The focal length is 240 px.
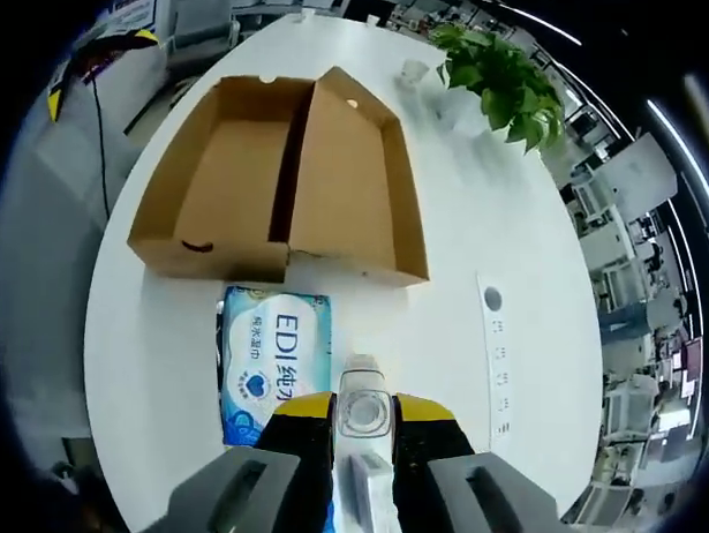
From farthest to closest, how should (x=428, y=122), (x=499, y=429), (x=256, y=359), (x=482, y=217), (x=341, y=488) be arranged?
(x=428, y=122) → (x=482, y=217) → (x=499, y=429) → (x=341, y=488) → (x=256, y=359)

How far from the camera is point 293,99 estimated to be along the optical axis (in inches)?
12.28

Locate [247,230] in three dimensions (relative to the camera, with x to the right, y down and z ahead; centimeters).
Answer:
(-12.6, -4.4, 26.6)

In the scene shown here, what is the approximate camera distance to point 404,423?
73 mm

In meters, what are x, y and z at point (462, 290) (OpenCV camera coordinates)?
(0.157, 0.033, 0.327)

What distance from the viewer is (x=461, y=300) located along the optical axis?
0.320 metres

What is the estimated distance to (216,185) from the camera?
274mm

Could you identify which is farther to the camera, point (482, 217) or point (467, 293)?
point (482, 217)

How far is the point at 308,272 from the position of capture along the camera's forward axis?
27.0 centimetres

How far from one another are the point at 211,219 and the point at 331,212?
0.507ft

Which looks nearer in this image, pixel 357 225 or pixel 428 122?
pixel 357 225

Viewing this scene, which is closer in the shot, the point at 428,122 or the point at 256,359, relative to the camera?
the point at 256,359

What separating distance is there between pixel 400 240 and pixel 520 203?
1.369ft

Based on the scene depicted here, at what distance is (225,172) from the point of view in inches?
11.21

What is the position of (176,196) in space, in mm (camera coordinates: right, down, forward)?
(-214, -87, 228)

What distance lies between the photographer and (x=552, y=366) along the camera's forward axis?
0.340 meters

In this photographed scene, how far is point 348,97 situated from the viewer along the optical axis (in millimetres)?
321

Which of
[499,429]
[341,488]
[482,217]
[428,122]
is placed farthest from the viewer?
[428,122]

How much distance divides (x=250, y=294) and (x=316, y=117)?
8.57 inches

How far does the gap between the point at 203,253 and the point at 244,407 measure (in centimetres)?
12.5

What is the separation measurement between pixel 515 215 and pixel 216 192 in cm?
57.6

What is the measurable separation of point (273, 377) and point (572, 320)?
65.5 cm

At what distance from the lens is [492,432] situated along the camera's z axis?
0.257m
